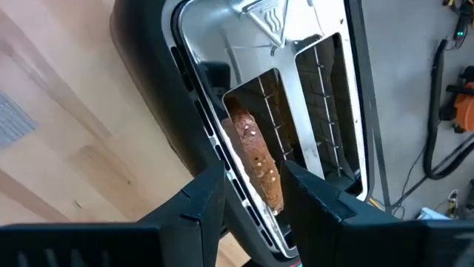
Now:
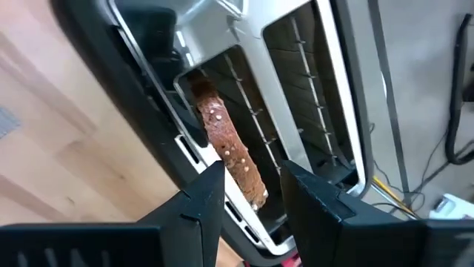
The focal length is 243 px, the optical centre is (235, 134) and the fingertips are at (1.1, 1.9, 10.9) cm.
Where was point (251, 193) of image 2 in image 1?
[274, 200]
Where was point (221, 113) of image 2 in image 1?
[254, 128]
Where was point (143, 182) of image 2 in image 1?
[149, 187]
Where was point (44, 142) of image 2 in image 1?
[56, 146]
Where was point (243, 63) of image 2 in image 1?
[277, 83]
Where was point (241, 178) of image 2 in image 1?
[267, 186]
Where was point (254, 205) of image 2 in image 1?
[275, 211]
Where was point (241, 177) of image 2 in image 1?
[268, 186]
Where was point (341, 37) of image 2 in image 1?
[355, 63]
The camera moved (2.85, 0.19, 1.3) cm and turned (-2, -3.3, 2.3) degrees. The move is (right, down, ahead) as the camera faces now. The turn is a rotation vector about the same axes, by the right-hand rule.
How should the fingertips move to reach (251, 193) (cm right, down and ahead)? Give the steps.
Match in image 1: (274, 200)
Lens distortion: small
Corrected for the turn = (274, 200) rotated by (2, 3.3, -2.3) degrees = (291, 190)
Parallax in x = 291 - 251 = 40 px
Pixels from centre = 291 - 235 = 56 px
Depth = (focal length × move right - pixels from centre × move ahead) / parallax = (243 × 2.85 - 56 × 1.3) / 40 = (692.55 - 72.8) / 40 = 619.75 / 40 = 15.5 cm
Right of the camera = (x - centre x) × depth / focal length = (251 - 235) × 15.5 / 243 = 1.0 cm
Down from the camera = (y - centre y) × depth / focal length = (193 - 134) × 15.5 / 243 = 3.8 cm
From the fingertips = (right, down, depth) - fingertips = (1.0, 3.8, 15.5) - (1.1, 1.9, 10.9) = (-0.1, 1.9, 4.6) cm
Would closing now pinch that exact spot? no
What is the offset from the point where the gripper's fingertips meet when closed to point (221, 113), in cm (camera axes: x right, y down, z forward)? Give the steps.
Match in image 1: (254, 128)
Lens distortion: small
Corrected for the turn = (254, 128) rotated by (2, 3.3, -2.3) degrees = (268, 118)
Parallax in x = 268 - 221 = 47 px
Pixels from centre = 268 - 235 = 33 px
Depth = (focal length × move right - pixels from centre × move ahead) / parallax = (243 × 2.85 - 33 × 1.3) / 47 = (692.55 - 42.9) / 47 = 649.65 / 47 = 13.8 cm
Right of the camera = (x - centre x) × depth / focal length = (221 - 235) × 13.8 / 243 = -0.8 cm
Down from the camera = (y - centre y) × depth / focal length = (113 - 134) × 13.8 / 243 = -1.2 cm
From the fingertips = (right, down, depth) - fingertips = (-0.8, -1.2, 13.8) - (1.1, 1.9, 10.9) = (-1.9, -3.1, 2.9) cm
Would closing now pinch that exact spot? no
